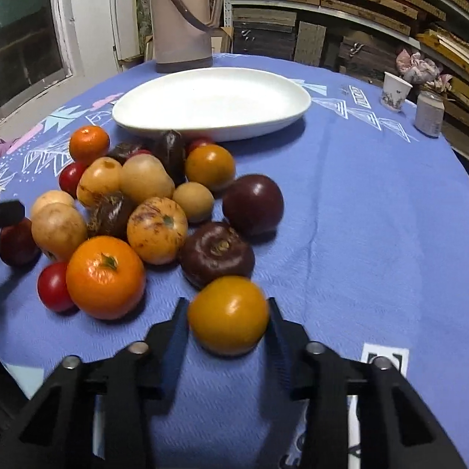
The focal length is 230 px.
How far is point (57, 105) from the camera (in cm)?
89.2
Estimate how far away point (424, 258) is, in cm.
14.1
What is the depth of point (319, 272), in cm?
13.9
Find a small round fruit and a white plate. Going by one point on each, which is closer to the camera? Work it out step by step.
Small round fruit: at (228, 315), depth: about 9.3 cm
White plate: at (267, 124), depth: about 18.7 cm
Depths: 9.3 < 18.7
Closer to the camera: small round fruit
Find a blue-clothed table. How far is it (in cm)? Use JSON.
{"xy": [380, 226], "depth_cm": 16.1}
